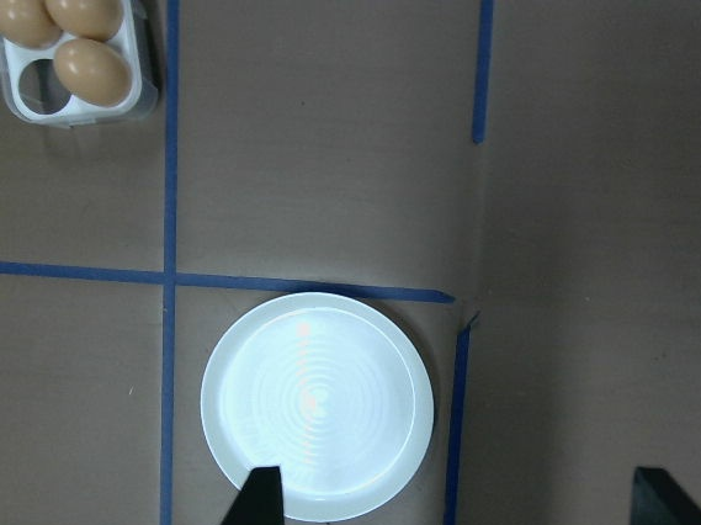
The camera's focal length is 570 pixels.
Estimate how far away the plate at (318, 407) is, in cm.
45.3
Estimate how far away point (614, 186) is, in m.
0.436
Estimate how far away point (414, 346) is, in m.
0.445
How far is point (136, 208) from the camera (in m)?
0.454
